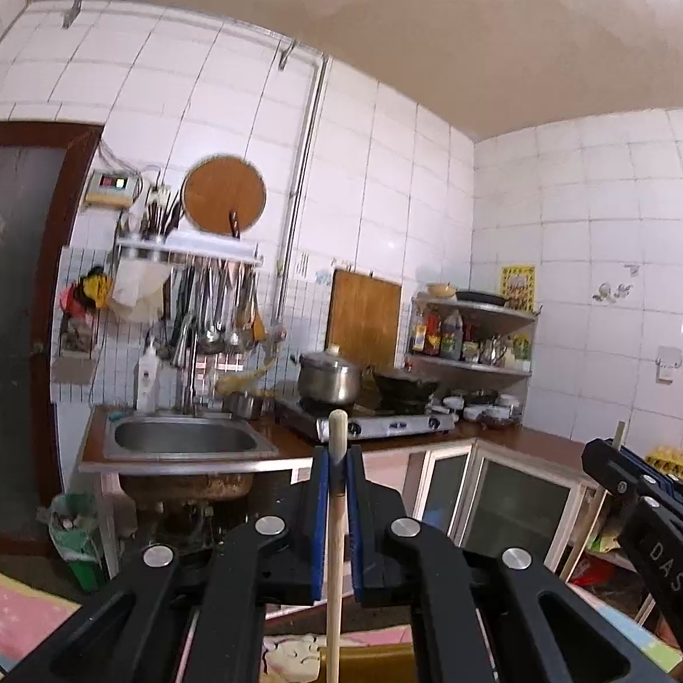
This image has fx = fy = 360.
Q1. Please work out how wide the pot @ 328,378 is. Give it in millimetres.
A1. About 225 mm, judging by the image.

